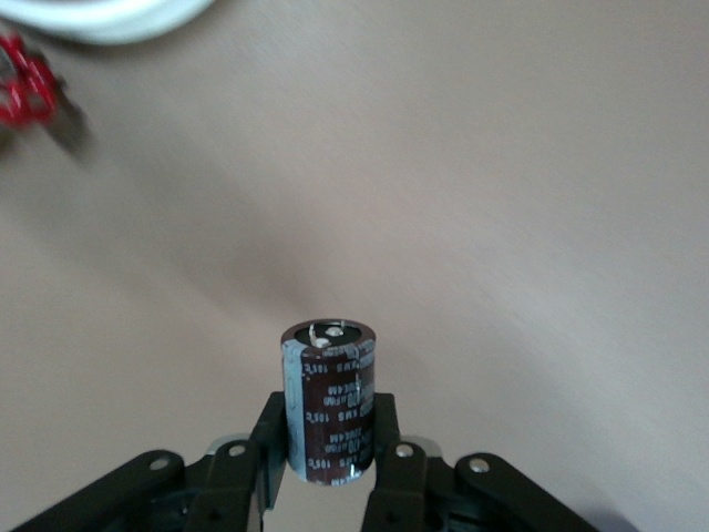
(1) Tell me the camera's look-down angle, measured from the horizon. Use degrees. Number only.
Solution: 77
